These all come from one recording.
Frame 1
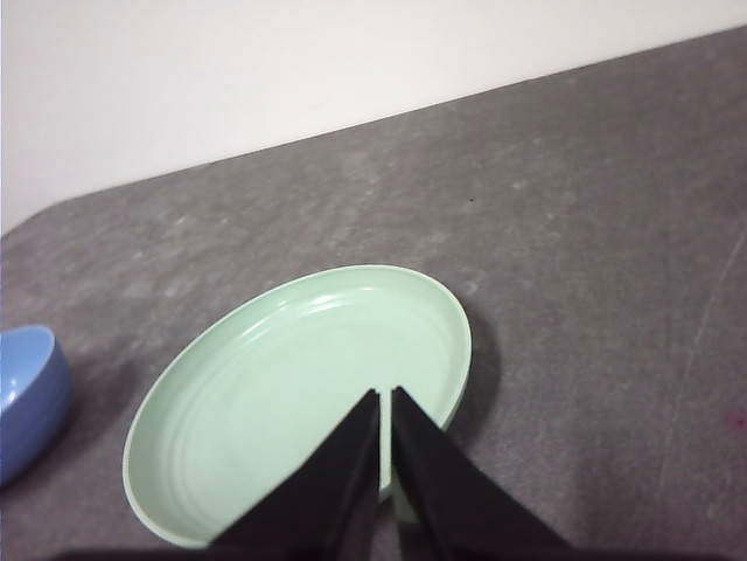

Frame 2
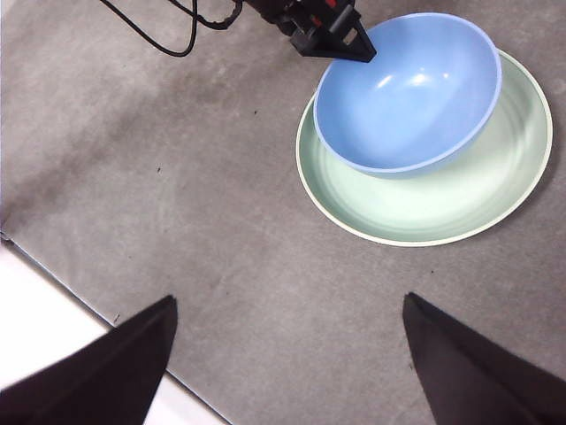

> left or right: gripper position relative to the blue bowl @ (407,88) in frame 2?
Left.
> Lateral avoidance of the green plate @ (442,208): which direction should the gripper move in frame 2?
Left.
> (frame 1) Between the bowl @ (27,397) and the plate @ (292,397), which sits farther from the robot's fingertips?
The bowl.
